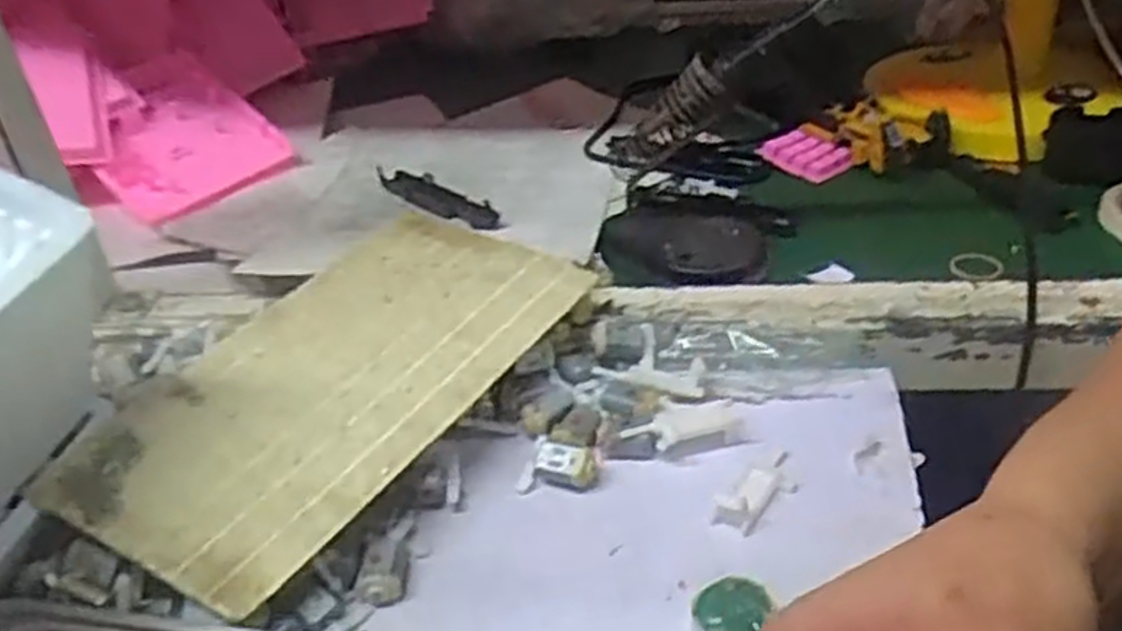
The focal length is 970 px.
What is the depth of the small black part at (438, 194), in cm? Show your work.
Edge pixels: (376, 171), (502, 223)
True span: about 9.5 cm
Span in pixels = sqrt((502 - 376)^2 + (223 - 171)^2) = 136 px
Depth = focal length * true span / span in pixels = 970 * 9.5 / 136 = 67.8 cm
